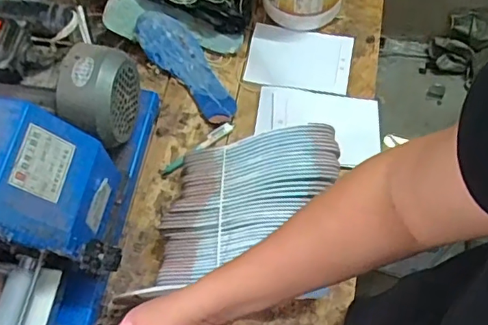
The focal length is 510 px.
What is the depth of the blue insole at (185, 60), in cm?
86.3
